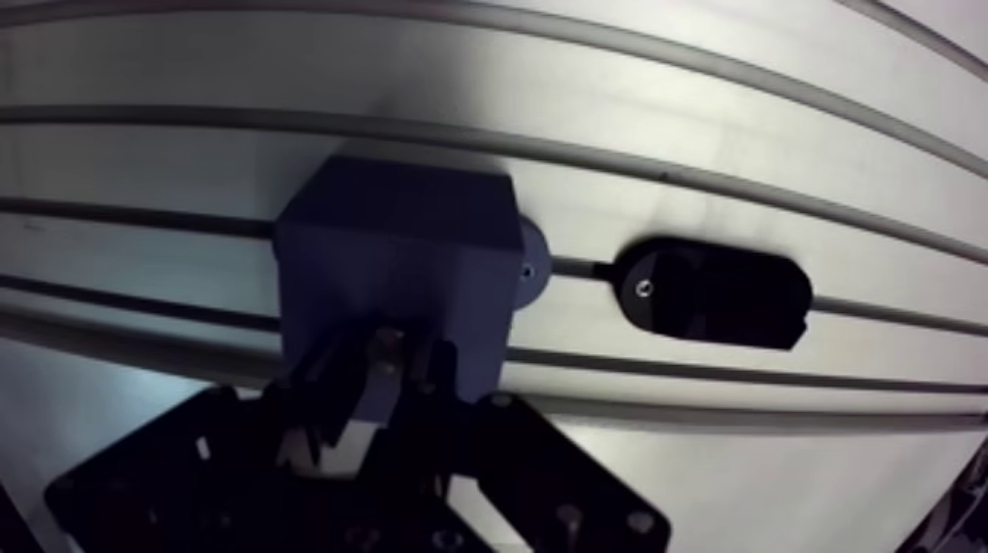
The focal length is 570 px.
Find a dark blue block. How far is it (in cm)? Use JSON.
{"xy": [399, 234], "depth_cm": 16.5}
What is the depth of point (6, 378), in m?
0.263
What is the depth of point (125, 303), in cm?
25.3
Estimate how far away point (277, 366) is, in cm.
27.3
